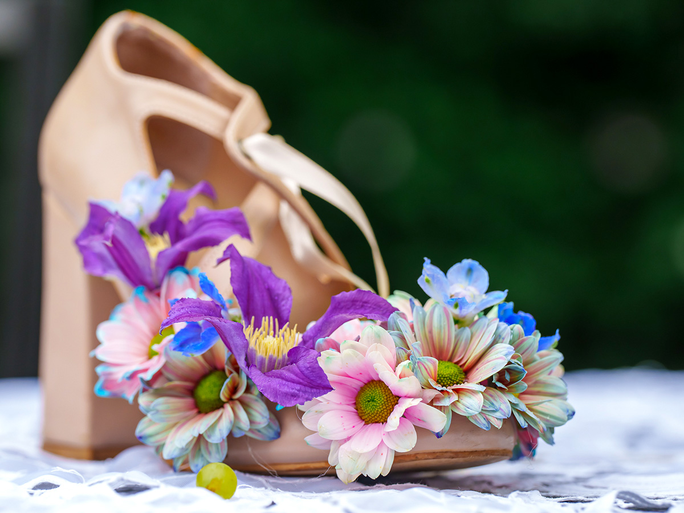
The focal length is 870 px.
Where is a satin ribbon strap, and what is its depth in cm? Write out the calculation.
Pixel: (314, 184)
Edge pixels: (254, 134), (389, 279)
Span in pixels = sqrt((389 - 254)^2 + (279 - 134)^2) = 198 px
Actual span: about 7.6 cm
Depth = focal length * actual span / span in pixels = 870 * 7.6 / 198 = 33.4 cm
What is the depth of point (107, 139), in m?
0.363
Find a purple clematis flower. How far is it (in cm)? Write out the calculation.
Pixel: (267, 329)
Edge pixels: (169, 312), (384, 321)
Span in pixels = sqrt((384 - 169)^2 + (321 - 312)^2) = 215 px
Actual span: about 6.7 cm
Depth = focal length * actual span / span in pixels = 870 * 6.7 / 215 = 27.1 cm
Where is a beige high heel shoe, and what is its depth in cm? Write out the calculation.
Pixel: (248, 173)
Edge pixels: (84, 57), (330, 471)
Span in pixels = sqrt((330 - 84)^2 + (471 - 57)^2) = 482 px
Actual span: about 19.8 cm
Depth = focal length * actual span / span in pixels = 870 * 19.8 / 482 = 35.7 cm
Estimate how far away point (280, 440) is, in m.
0.267
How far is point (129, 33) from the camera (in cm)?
38.4
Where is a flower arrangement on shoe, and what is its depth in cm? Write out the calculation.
Pixel: (315, 363)
Edge pixels: (86, 267), (571, 407)
Span in pixels = sqrt((571 - 86)^2 + (407 - 267)^2) = 505 px
Actual span: about 15.5 cm
Depth = focal length * actual span / span in pixels = 870 * 15.5 / 505 = 26.7 cm
